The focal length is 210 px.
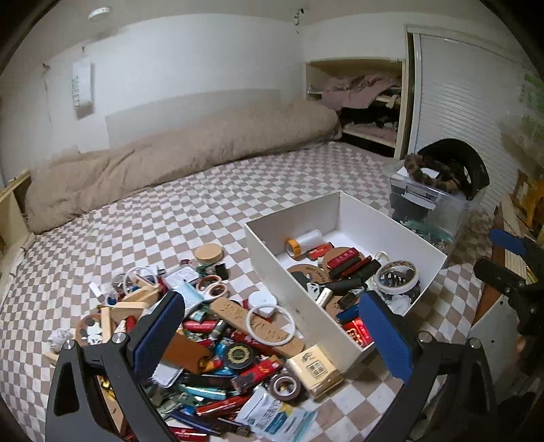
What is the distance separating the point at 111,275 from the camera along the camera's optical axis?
0.433 metres

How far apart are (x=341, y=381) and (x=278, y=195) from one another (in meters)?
0.604

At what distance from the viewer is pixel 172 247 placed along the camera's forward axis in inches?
20.54

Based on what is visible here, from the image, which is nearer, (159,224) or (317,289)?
(317,289)

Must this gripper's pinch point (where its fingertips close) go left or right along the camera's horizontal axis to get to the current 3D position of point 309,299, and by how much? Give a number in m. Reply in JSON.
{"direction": "right", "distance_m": 0.051}

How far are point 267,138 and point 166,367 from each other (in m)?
1.053

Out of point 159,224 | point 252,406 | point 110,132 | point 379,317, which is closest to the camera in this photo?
point 379,317

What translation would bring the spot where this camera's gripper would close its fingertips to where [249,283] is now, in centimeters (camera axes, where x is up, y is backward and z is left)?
(-7.1, -29.4, 4.1)

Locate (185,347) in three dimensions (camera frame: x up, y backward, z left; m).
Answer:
(-0.167, -0.254, 0.122)

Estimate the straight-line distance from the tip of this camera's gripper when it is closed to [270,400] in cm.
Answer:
19.8

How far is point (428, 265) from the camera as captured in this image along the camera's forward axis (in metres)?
0.324

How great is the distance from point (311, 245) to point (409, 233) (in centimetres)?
22.5

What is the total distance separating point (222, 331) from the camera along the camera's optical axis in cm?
30.9

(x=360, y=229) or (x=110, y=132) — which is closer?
(x=360, y=229)

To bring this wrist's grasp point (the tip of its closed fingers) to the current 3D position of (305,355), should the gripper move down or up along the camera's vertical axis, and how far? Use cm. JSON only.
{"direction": "down", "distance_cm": 14.3}

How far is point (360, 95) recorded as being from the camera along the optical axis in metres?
1.015

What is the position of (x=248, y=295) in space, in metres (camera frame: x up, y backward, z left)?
(-0.124, -0.400, 0.043)

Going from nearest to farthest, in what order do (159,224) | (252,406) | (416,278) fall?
(252,406) → (416,278) → (159,224)

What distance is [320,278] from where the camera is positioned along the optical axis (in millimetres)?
391

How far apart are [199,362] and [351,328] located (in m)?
0.234

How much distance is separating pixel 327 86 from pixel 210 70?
32.95 inches

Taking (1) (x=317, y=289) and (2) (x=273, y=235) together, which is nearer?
(1) (x=317, y=289)

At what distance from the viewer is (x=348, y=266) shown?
0.388 meters

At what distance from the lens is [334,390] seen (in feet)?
0.743

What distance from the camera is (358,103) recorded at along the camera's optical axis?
1.041 metres

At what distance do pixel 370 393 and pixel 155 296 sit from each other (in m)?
0.403

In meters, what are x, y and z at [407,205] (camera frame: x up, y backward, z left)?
(0.068, -0.438, -0.344)
